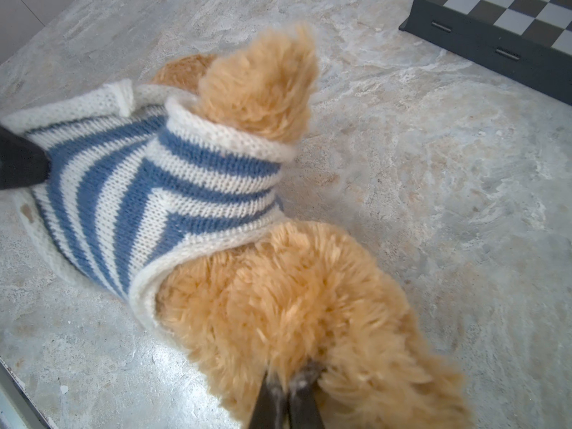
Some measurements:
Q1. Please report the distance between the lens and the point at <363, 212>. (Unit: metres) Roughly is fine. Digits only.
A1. 0.24

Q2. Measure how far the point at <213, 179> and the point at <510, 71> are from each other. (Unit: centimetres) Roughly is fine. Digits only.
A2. 36

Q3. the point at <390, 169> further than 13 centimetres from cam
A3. Yes.

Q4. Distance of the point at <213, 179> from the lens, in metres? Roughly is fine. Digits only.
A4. 0.09

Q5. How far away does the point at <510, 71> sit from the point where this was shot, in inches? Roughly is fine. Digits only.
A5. 11

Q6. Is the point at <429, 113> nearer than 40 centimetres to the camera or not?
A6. Yes.

